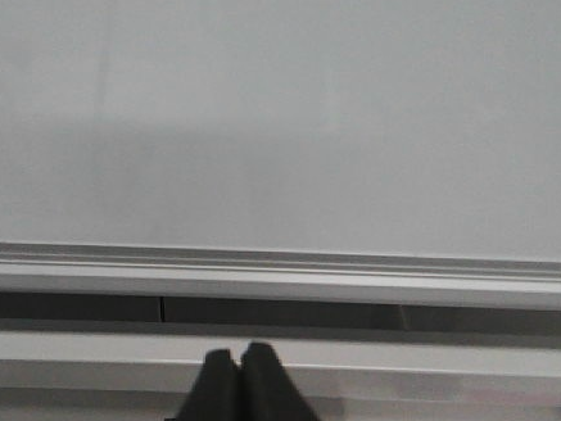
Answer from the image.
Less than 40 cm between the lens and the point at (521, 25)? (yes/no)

Yes.

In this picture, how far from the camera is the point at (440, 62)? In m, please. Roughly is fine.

0.18 m.

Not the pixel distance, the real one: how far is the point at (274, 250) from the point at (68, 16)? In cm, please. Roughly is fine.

10 cm.

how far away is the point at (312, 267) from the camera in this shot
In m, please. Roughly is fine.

0.22 m.

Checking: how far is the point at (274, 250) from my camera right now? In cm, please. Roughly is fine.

22 cm.

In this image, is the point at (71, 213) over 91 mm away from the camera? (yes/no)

Yes.

